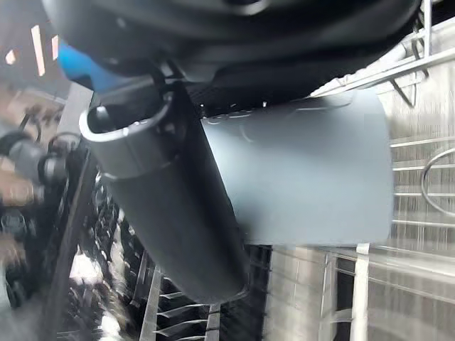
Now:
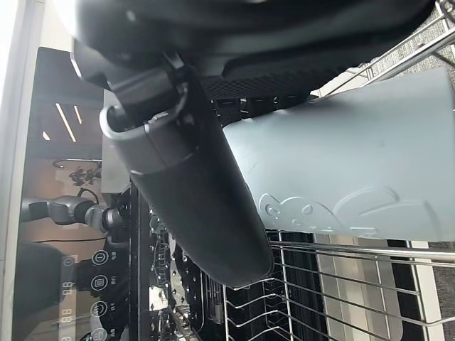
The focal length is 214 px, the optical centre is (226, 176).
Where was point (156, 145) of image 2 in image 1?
moved
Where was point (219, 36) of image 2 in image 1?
on the gripper
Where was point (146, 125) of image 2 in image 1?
moved
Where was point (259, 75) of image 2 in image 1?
on the gripper
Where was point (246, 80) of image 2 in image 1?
on the gripper
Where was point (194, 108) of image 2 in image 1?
on the gripper
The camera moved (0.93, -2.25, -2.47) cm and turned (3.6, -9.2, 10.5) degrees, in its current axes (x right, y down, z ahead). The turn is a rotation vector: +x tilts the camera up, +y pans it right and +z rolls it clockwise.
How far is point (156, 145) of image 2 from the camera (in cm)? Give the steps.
Match in image 1: it moved, so can't triangulate
Depth ≈ 5.2 cm
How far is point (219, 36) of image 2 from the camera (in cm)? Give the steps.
Match in image 1: it moves with the camera, so can't triangulate
Depth ≈ 4.7 cm
